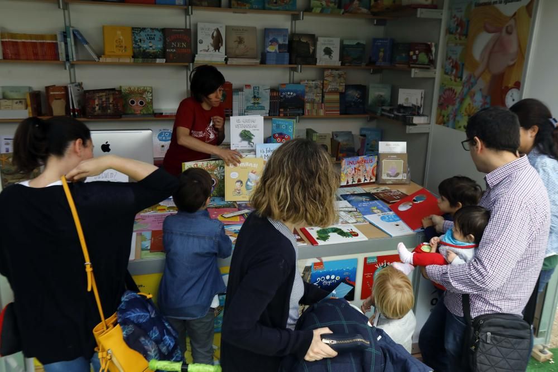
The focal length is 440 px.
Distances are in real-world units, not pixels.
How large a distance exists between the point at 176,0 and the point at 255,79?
1.19 metres

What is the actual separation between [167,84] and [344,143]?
2.13 metres

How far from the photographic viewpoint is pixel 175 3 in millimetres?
4480

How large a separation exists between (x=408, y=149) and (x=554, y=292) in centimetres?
235

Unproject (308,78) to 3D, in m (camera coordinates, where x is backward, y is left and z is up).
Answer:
(-5.27, -0.35, 1.28)

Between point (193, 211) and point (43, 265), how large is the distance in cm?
70

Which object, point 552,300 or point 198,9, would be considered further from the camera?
point 198,9

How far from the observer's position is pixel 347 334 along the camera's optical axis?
1.26 m

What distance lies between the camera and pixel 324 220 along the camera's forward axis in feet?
4.09

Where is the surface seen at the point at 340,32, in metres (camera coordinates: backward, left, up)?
(-5.23, -0.73, 1.83)

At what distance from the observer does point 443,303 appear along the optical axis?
207cm

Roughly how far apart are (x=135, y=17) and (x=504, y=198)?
418 cm

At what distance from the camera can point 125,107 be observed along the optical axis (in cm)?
470

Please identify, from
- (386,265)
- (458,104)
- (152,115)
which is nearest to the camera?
(386,265)

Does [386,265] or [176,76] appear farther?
[176,76]

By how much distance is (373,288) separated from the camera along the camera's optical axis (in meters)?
1.92

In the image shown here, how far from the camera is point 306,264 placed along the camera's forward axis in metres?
2.29

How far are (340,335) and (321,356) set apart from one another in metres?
0.09

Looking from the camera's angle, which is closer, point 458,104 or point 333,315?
point 333,315

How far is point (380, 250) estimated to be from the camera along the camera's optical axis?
2389 millimetres

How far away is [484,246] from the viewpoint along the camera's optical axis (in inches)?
63.4

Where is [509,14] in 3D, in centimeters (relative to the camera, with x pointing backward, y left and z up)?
(-337, -176, 131)

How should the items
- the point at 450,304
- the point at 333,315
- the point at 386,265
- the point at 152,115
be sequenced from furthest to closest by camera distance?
the point at 152,115 > the point at 386,265 > the point at 450,304 > the point at 333,315
